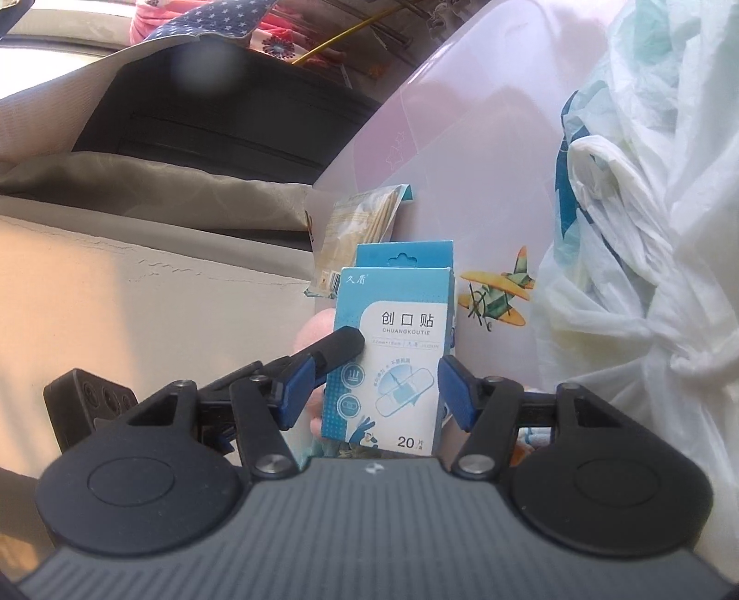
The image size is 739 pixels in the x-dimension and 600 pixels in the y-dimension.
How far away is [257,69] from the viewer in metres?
0.589

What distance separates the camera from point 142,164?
35.0 centimetres

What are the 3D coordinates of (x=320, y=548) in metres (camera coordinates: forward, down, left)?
(0.038, 0.038, 0.008)

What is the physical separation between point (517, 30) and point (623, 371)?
0.277 m

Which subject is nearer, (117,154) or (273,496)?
(273,496)

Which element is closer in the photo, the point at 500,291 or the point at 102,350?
the point at 500,291

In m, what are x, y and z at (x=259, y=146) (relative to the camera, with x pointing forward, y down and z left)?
(0.549, -0.237, 0.204)

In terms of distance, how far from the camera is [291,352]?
0.421 m

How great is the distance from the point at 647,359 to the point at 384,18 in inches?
57.03

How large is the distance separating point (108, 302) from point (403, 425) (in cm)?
33.9

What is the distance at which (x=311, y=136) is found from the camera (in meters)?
0.626

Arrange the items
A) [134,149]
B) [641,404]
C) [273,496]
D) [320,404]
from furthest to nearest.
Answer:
[134,149] → [320,404] → [641,404] → [273,496]

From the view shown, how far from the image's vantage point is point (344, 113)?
0.700 meters

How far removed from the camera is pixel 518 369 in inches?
7.60

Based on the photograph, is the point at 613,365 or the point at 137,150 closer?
the point at 613,365

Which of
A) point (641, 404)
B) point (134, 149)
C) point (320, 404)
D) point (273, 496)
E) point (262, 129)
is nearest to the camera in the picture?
point (273, 496)

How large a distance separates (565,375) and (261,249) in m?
0.409

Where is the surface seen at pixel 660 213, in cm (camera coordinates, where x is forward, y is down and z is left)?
(6.5, -1.8, -7.3)

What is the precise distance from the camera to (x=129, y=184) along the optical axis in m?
0.350

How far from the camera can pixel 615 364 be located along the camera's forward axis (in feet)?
0.275

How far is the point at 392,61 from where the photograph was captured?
113.4 centimetres

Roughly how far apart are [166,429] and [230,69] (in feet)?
2.332

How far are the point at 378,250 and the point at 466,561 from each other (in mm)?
203
